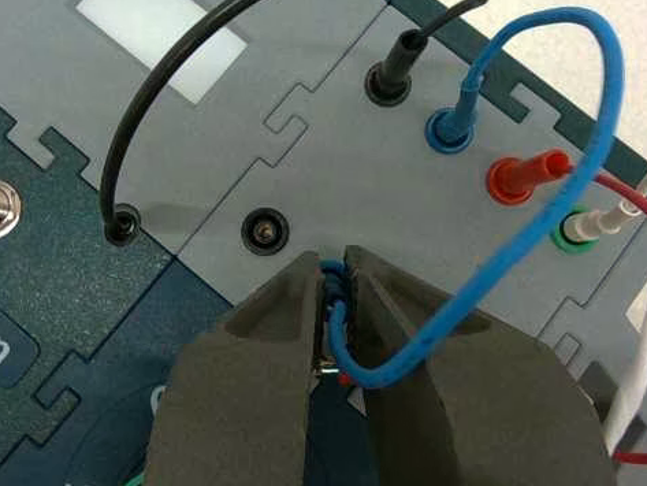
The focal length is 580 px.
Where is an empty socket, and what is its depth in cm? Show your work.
Position in the image: (267, 232)
Opposite edges: (241, 232), (289, 232)
Span in the image = 289 - 241 = 48 px
Physical span: about 1.4 cm
Distance from the camera = focal length * physical span / span in the image = 580 * 1.4 / 48 = 16.9 cm
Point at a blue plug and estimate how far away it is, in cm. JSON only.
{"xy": [449, 123], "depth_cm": 15.9}
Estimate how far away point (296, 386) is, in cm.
7.4
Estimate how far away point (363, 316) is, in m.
0.114
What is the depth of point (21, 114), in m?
0.170
